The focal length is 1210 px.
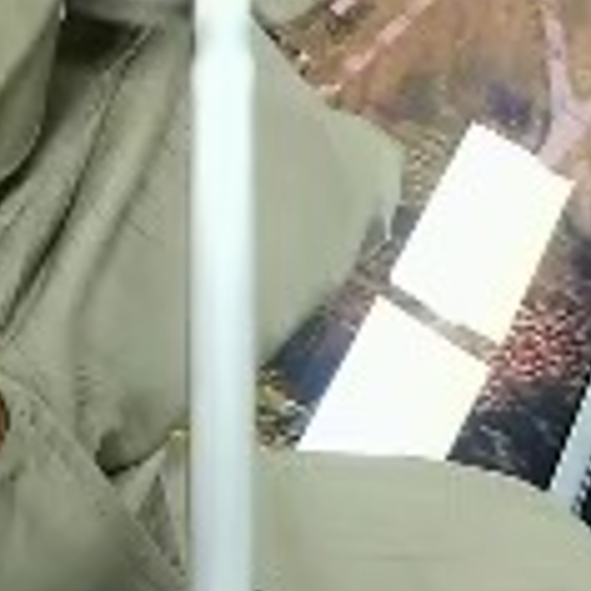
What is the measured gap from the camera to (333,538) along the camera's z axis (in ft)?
1.11

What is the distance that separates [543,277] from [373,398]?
73 mm

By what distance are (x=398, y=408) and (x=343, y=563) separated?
0.164 feet

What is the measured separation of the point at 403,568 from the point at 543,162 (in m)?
0.14

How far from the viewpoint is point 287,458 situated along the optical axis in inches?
13.48

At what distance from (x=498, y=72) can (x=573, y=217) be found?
0.05 metres

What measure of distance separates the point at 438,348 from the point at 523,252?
0.05 meters

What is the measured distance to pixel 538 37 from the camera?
1.368 feet

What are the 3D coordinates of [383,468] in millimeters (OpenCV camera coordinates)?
(26, 50, 352)

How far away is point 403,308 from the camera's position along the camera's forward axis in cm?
36.8

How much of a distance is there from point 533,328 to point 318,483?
0.09 metres

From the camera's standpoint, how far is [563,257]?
0.39m

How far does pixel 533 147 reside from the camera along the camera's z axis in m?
0.40

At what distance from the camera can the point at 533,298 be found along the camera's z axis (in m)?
0.39

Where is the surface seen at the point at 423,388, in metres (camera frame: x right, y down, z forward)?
(0.038, 0.028, 0.363)

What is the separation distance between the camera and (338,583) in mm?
334

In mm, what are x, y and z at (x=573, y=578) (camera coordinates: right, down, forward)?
(81, 83, 352)

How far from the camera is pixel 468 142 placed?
0.39 meters
